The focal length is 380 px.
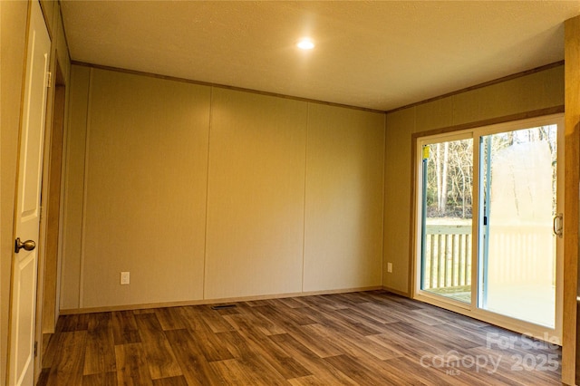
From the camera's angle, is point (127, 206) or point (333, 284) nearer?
point (127, 206)

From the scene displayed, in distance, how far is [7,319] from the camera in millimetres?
1547

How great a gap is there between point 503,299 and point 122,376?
11.3 ft

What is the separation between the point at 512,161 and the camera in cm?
375

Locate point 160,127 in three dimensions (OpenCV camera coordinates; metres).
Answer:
(-1.36, -0.69, 4.05)

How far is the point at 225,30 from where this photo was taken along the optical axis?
2.93 m

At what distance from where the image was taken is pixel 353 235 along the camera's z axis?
512 cm

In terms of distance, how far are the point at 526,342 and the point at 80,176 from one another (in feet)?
14.2

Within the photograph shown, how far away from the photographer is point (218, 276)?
429 centimetres

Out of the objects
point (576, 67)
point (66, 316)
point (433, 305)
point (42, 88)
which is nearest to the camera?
point (42, 88)

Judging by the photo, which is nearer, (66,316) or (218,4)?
(218,4)

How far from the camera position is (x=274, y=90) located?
14.8 ft

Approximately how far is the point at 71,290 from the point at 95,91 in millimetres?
1956

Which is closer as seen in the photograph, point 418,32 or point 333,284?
point 418,32

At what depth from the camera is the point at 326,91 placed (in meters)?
4.52

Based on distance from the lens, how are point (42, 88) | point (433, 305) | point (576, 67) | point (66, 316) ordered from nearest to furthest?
1. point (42, 88)
2. point (576, 67)
3. point (66, 316)
4. point (433, 305)

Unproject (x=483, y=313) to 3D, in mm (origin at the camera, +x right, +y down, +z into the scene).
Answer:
(1981, 1229, 3930)

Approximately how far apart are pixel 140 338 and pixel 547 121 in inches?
156

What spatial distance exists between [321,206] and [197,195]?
5.22 ft

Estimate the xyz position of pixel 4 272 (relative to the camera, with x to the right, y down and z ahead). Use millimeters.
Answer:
(-1096, 305, 1477)

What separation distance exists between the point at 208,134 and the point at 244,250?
4.51ft

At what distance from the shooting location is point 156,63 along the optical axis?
3707mm

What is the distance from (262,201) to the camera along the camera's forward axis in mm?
4527
